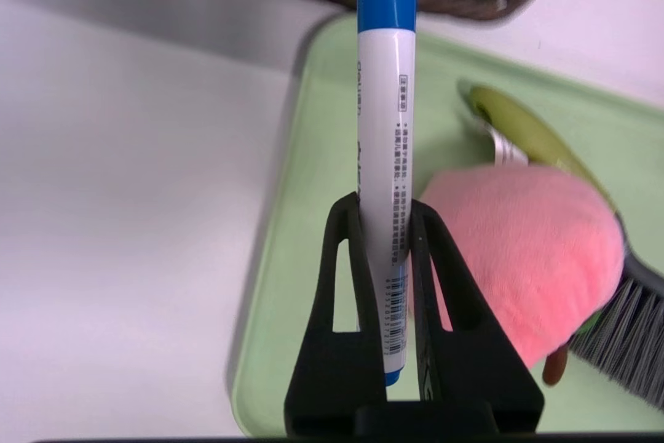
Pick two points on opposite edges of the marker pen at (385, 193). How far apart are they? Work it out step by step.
Physical size ≈ 1.6 cm
Endpoints: (358, 193), (411, 193)
Size in pixels = 411 - 358 = 53 px
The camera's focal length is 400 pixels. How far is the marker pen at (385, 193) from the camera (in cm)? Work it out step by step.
Distance from the camera = focal length · physical size / size in pixels = 400 · 1.6 / 53 = 12.1 cm
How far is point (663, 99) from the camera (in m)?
0.28
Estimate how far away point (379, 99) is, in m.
0.11
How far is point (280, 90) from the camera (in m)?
0.25
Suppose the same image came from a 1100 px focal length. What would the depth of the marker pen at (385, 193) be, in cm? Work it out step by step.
Distance from the camera = focal length · physical size / size in pixels = 1100 · 1.6 / 53 = 33.2 cm
